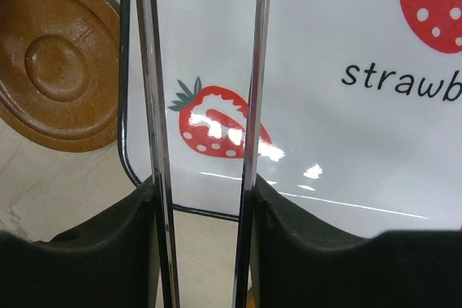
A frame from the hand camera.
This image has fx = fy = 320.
Does aligning the hand with the brown saucer at (x=44, y=26) involve moving right? Reply YES or NO. Answer: NO
What advance is still needed to bring the fingertips level with the brown saucer at (x=44, y=26)? Answer: 0.084 m
